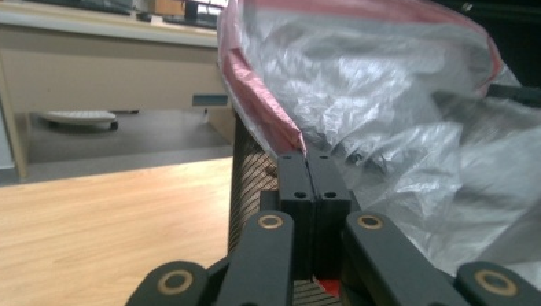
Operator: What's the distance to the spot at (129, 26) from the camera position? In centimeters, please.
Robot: 130.9
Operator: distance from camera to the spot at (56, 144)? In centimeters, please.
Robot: 166.6
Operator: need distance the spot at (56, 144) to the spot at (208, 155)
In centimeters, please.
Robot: 83.4
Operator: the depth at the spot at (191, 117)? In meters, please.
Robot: 2.403
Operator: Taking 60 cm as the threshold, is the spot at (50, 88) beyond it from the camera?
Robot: Yep.
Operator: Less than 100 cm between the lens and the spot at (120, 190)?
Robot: Yep.
